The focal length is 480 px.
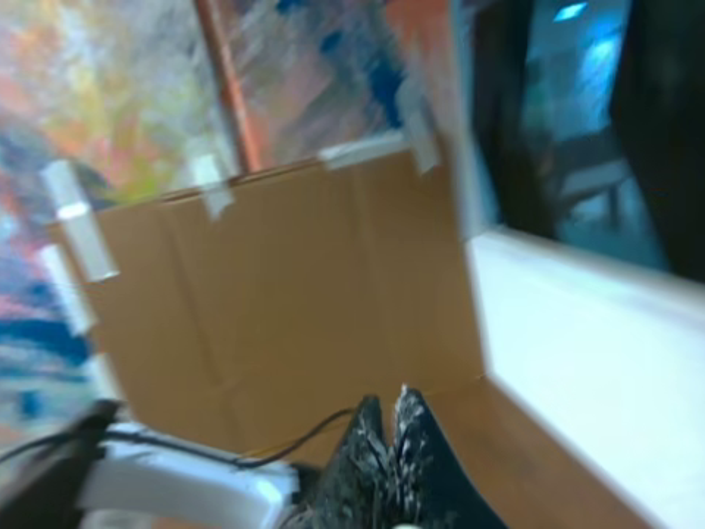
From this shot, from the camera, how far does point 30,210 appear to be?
91.9 cm

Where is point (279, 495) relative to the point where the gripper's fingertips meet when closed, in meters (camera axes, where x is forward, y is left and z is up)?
(0.351, 0.072, -0.180)

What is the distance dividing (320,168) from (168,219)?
12.70 inches

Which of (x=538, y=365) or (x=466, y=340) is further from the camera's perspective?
(x=466, y=340)

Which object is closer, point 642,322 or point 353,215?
point 642,322

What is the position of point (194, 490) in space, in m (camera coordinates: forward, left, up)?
(0.420, 0.136, -0.195)

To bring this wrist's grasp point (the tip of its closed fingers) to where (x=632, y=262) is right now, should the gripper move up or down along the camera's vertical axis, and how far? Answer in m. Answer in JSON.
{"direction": "up", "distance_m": 0.038}

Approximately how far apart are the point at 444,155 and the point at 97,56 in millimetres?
703

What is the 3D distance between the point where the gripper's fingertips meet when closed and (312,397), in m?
1.055

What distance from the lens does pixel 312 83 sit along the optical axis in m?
0.976

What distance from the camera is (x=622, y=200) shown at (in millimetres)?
685

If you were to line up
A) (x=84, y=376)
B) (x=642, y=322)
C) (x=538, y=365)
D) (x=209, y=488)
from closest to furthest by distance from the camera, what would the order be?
(x=209, y=488) → (x=642, y=322) → (x=538, y=365) → (x=84, y=376)

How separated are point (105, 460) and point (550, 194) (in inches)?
30.73

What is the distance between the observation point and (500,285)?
100.8 centimetres

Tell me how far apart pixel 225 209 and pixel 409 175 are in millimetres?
397

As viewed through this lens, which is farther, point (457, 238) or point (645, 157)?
point (457, 238)

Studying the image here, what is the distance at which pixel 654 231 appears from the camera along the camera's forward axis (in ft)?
2.097

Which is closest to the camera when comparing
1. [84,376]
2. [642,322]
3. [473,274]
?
[642,322]

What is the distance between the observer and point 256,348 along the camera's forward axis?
3.476ft

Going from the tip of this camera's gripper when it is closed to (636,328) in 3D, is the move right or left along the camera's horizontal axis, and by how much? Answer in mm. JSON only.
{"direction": "right", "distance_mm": 385}

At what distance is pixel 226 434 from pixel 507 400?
63.6 cm

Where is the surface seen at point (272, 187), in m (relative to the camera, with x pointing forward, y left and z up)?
(0.995, 0.163, 0.160)

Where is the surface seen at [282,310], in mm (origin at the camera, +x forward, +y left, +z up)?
(1053, 149, -100)

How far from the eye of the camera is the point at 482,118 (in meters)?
1.025

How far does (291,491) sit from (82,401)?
745mm

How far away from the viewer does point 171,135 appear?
0.942m

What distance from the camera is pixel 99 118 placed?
2.987ft
